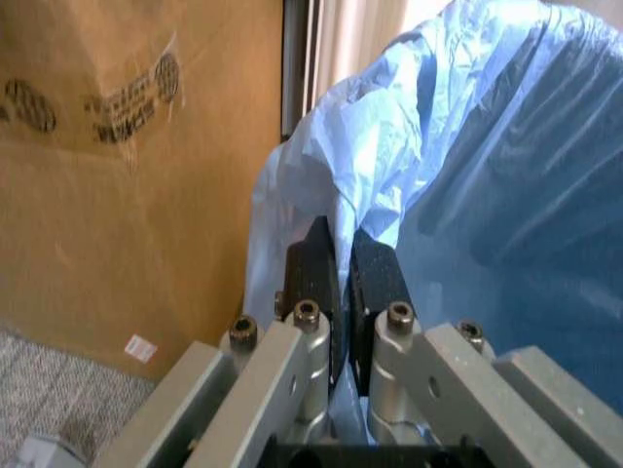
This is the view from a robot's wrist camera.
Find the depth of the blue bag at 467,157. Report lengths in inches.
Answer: Approximately 7.3 in
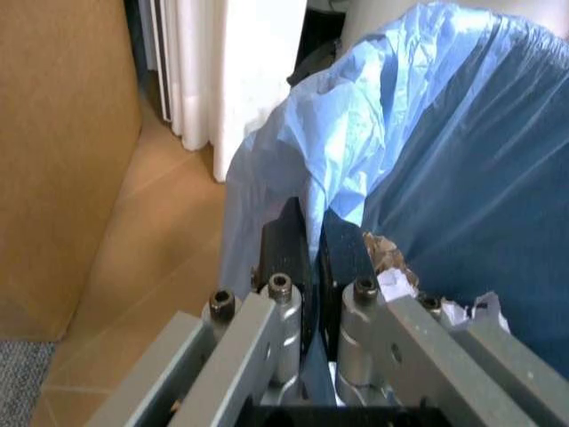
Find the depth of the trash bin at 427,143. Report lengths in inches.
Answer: Approximately 7.1 in
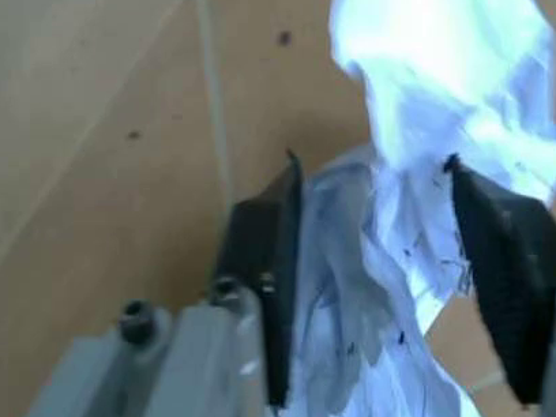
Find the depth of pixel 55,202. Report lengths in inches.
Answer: Approximately 8.9 in
